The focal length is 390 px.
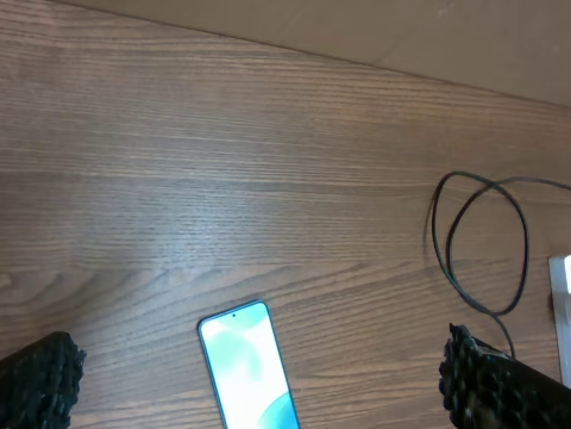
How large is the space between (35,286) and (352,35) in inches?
16.37

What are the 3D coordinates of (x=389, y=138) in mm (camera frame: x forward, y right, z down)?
(518, 136, -100)

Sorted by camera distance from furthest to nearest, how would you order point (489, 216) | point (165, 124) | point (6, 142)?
point (489, 216) > point (165, 124) > point (6, 142)

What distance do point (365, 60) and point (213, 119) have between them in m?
0.223

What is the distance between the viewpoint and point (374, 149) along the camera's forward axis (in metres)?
0.504

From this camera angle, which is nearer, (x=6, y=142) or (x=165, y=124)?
(x=6, y=142)

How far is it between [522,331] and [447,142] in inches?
12.00

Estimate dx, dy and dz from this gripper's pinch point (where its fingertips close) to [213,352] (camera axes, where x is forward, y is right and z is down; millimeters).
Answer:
(282, -65, 101)

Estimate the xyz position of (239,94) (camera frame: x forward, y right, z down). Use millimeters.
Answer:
(429, -52, -133)

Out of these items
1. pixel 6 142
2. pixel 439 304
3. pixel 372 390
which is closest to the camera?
pixel 6 142

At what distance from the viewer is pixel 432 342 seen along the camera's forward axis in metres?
0.512

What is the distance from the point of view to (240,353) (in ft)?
1.274

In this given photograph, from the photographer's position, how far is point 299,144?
45.6 cm

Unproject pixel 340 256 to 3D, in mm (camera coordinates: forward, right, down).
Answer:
(464, 65, 50)

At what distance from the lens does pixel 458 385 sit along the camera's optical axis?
0.304 ft

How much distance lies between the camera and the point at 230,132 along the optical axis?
0.419 metres

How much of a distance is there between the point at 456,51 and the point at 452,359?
49.5 centimetres

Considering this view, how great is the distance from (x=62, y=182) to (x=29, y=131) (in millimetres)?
53

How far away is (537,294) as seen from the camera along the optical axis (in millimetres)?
614

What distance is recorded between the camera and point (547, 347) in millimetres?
612

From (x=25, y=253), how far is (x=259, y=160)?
0.801 feet

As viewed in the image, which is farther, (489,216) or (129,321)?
(489,216)

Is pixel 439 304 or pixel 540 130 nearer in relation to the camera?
pixel 439 304

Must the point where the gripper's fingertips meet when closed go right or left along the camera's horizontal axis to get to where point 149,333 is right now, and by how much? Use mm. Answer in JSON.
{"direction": "left", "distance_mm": 124}

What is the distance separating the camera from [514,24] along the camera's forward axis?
17.48 inches

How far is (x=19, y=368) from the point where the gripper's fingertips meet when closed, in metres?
0.051

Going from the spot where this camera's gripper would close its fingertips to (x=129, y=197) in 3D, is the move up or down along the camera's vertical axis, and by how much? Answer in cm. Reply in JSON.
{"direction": "up", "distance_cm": 5.1}
